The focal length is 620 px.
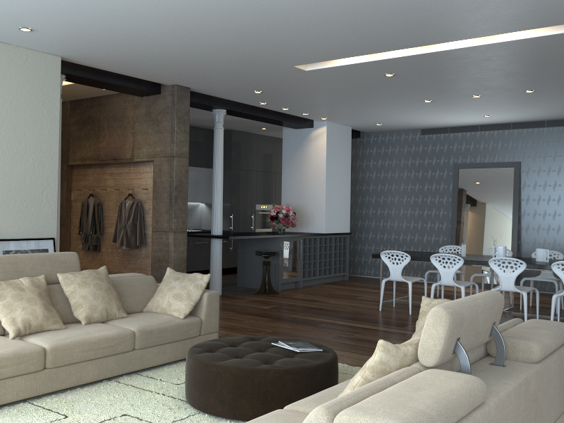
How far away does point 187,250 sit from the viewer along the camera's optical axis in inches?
458

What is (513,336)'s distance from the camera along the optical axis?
129 inches

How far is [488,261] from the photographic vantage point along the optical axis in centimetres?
810

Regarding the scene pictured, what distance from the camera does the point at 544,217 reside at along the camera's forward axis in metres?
10.9

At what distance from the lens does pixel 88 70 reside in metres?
7.38

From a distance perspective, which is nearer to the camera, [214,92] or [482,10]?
[482,10]

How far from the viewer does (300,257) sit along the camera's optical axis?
10.8 meters

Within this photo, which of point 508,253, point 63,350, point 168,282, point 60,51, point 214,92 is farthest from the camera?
point 508,253

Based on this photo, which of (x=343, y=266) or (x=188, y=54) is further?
(x=343, y=266)

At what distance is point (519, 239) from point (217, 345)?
823 centimetres

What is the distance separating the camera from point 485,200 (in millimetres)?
11411

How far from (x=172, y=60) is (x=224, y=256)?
621cm

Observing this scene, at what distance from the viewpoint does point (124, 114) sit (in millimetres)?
8771

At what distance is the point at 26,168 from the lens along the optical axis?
253 inches

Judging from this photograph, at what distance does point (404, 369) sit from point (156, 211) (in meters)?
6.26

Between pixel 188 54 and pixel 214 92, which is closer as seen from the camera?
pixel 188 54

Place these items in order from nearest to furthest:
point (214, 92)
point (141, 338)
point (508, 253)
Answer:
point (141, 338), point (214, 92), point (508, 253)

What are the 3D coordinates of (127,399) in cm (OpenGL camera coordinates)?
(-106, -129, -420)

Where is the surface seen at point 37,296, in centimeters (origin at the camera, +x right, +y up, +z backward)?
(-184, -64, -460)

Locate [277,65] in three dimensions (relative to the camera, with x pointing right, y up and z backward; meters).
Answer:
(-0.05, 1.67, -7.06)

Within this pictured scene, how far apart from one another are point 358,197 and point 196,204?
11.2ft

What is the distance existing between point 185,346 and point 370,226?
26.4 ft

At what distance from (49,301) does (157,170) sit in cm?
382
